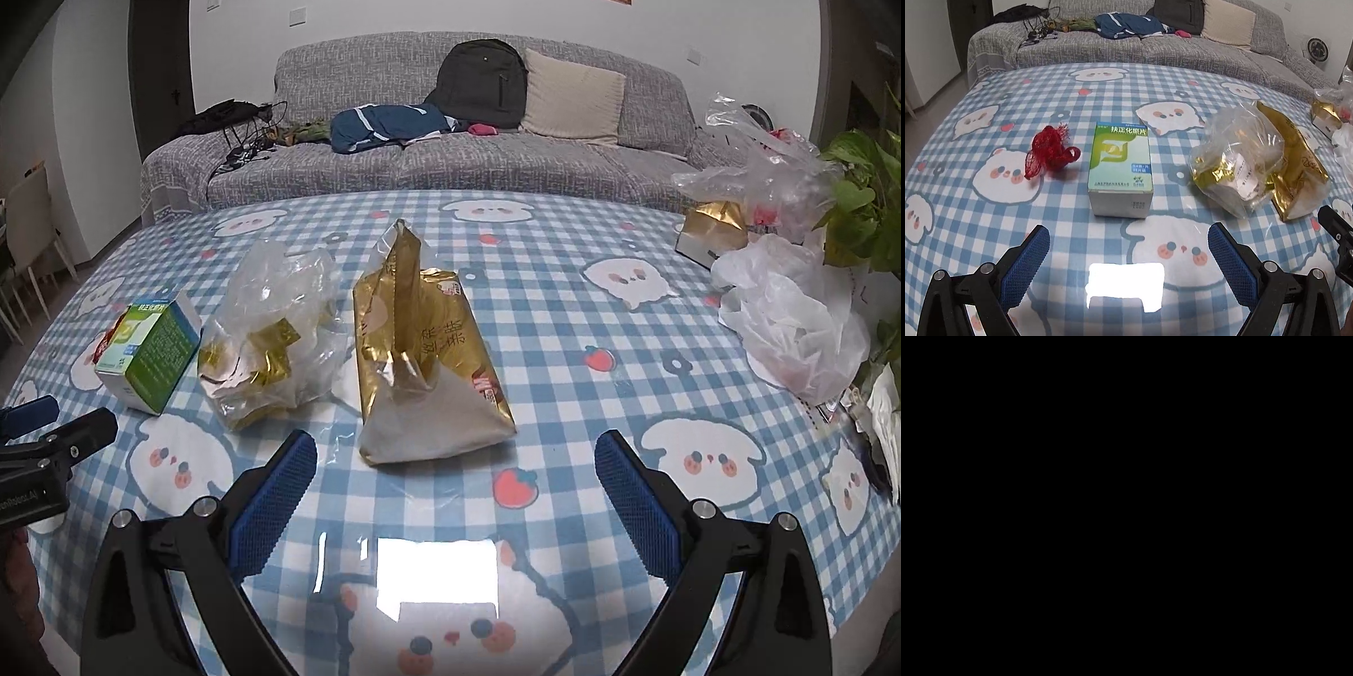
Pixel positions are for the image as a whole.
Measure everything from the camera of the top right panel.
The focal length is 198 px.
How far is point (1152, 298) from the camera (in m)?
0.133
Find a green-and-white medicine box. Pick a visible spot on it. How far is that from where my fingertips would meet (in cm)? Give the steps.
Where the fingertips would meet: pixel (1127, 224), depth ≈ 13.1 cm
Green-and-white medicine box: pixel (1121, 168), depth ≈ 15.1 cm
Ahead = object depth − fingertip depth = 15.1 − 13.1 = 2.0 cm
Right of the fingertips ≈ -0.5 cm
Down from the fingertips ≈ -3.8 cm
Distance = √(ahead² + right² + down²) = √(2.0² + (-0.5)² + (-3.8)²) = 4.3 cm
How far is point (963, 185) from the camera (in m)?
0.183
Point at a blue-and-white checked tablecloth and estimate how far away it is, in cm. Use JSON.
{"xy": [1072, 97], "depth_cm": 30.7}
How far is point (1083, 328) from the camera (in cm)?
11.3
